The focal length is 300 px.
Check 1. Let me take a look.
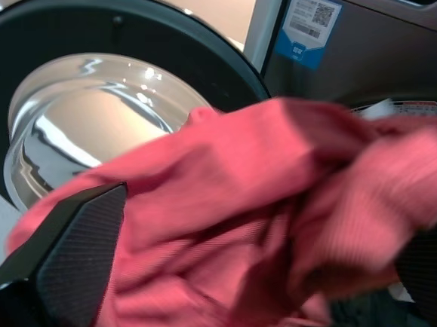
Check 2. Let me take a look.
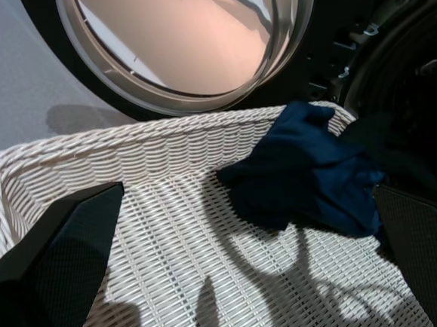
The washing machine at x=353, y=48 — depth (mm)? Approximately 364 mm
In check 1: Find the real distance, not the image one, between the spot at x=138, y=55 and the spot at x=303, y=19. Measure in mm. Approximately 190 mm
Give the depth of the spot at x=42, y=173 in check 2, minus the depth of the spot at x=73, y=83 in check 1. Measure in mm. -104 mm
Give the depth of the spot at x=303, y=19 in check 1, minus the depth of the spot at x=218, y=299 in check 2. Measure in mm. 78 mm
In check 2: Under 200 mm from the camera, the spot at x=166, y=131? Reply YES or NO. NO
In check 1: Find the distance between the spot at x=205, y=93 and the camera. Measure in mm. Approximately 333 mm
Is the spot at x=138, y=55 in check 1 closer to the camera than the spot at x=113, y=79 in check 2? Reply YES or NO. YES
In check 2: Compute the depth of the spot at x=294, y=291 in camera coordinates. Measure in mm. Approximately 291 mm
